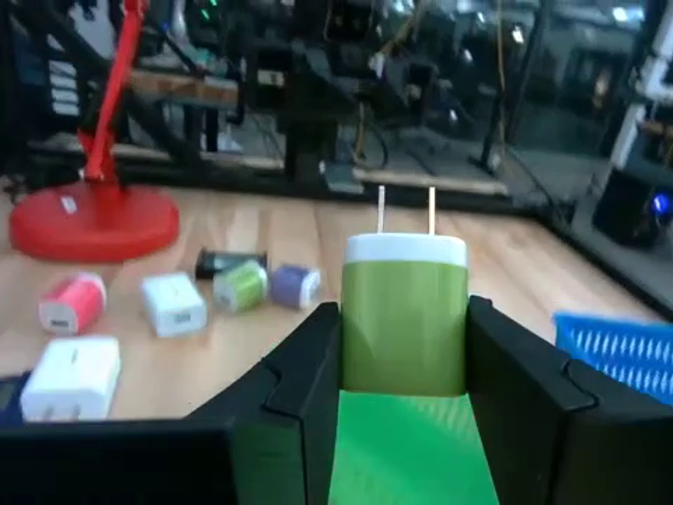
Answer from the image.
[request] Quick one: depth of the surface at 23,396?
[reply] Approximately 247 mm.
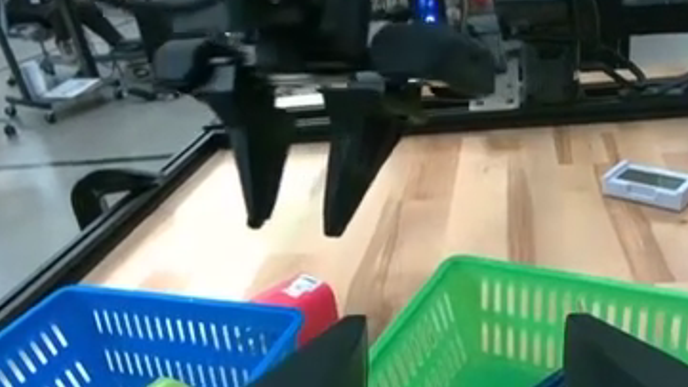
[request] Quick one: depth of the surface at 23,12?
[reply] Approximately 4104 mm.
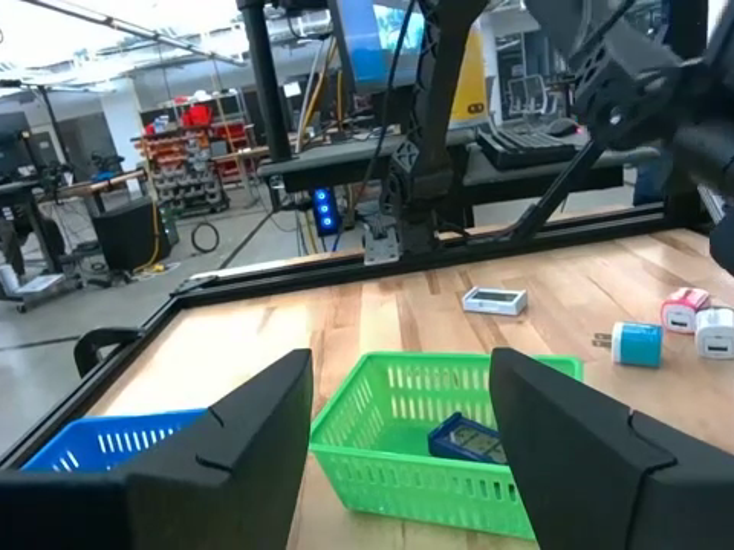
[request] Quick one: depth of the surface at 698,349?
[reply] Approximately 391 mm.
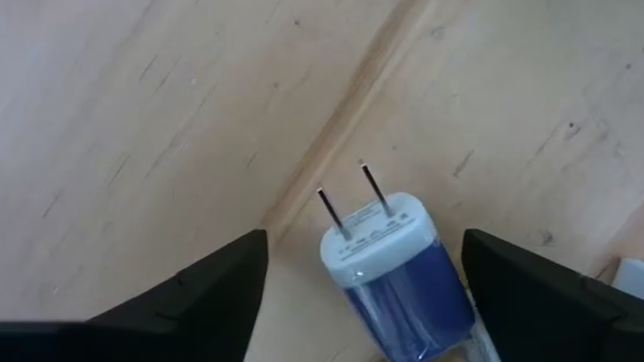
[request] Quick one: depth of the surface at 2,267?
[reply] Approximately 106 mm.
